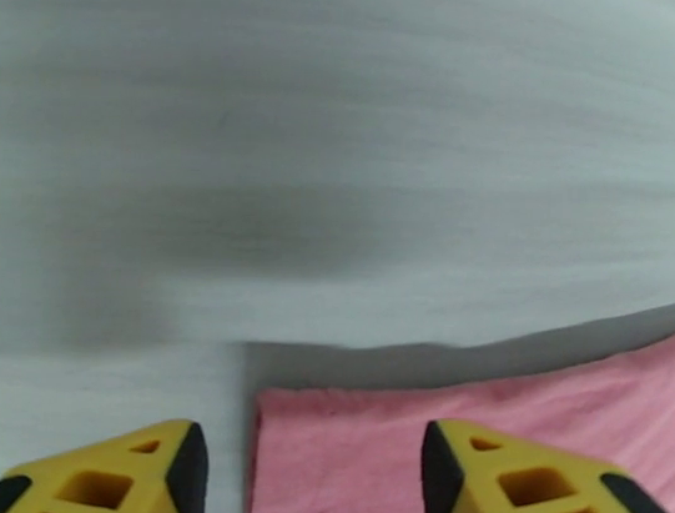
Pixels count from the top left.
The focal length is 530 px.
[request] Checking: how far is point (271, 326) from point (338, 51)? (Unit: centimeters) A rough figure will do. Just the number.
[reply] 6
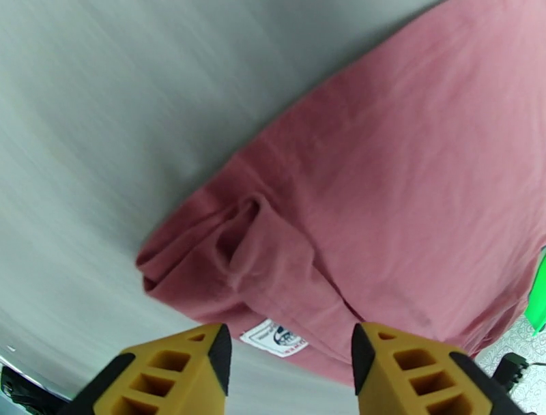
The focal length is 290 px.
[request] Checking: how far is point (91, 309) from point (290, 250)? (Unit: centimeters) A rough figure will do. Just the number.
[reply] 10
